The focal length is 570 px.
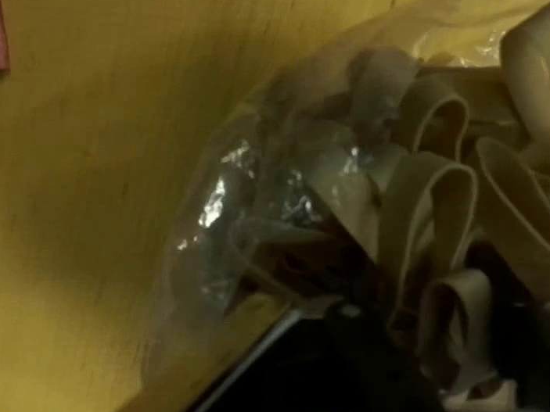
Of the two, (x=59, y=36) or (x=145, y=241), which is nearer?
(x=59, y=36)

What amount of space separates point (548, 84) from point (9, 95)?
0.960 feet

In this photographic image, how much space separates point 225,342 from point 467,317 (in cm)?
5.4

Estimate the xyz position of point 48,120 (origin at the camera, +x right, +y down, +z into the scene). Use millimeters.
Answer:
(-126, -48, 334)

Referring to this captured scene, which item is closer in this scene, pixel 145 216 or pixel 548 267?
pixel 548 267

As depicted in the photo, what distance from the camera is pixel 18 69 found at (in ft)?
1.077

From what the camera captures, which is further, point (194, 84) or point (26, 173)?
point (26, 173)

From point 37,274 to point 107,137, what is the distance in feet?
0.353

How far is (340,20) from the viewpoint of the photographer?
0.280 m

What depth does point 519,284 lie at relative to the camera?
0.133 meters

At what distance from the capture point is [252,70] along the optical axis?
0.298 meters

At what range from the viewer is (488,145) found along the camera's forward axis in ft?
0.459

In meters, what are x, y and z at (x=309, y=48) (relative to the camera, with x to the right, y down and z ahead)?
(0.017, -0.078, 0.287)

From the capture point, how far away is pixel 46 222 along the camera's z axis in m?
0.358

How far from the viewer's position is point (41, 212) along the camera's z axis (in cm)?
35.7

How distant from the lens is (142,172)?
0.332m

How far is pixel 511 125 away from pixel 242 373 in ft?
0.308

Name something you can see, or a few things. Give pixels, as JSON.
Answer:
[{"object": "rubber bands", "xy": [429, 202]}]
